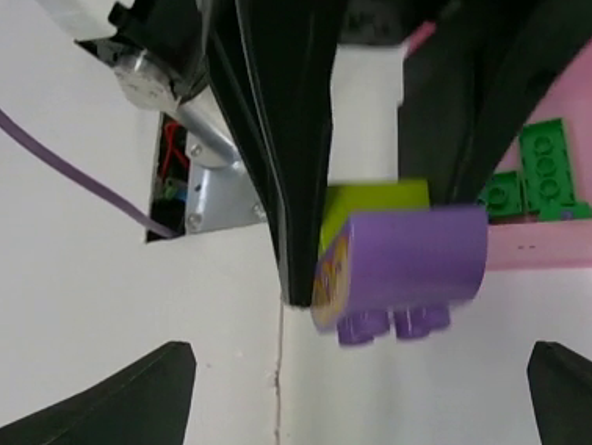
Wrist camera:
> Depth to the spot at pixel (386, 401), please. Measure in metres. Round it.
0.40 metres.
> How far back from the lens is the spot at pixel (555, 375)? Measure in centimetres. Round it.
12 centimetres.
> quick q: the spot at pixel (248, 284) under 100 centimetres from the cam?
Yes.
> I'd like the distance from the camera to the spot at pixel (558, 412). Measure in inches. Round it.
5 inches.
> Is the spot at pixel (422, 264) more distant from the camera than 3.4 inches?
Yes.
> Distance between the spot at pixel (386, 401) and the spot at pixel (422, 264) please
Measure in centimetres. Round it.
29 centimetres.
